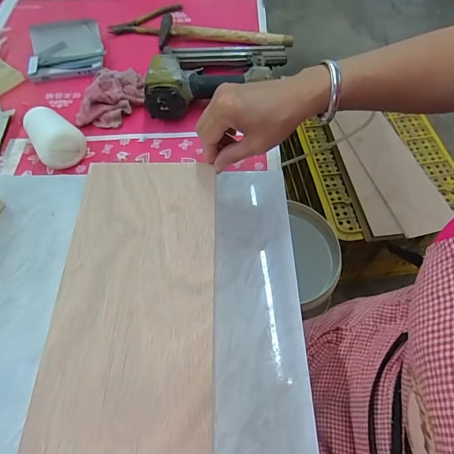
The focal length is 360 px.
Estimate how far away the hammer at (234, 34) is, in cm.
66.3
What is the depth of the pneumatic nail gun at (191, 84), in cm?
58.1
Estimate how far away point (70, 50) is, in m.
0.628
